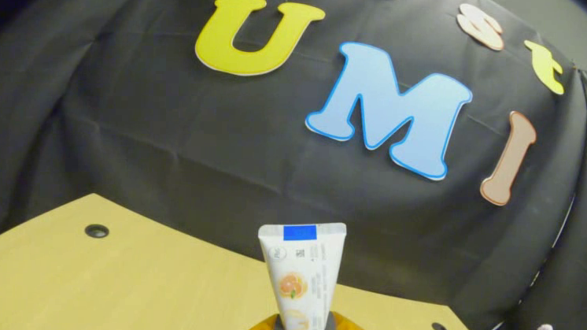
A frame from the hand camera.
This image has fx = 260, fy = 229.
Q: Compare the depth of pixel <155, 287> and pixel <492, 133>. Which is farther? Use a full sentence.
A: Checking pixel <155, 287> against pixel <492, 133>, the farther from the camera turns out to be pixel <492, 133>.
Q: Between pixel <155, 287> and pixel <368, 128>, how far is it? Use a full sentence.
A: Pixel <155, 287> lies at a distance from pixel <368, 128> of about 63.2 cm.
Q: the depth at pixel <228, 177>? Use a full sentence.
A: In camera coordinates, pixel <228, 177> has a depth of 64.5 cm.
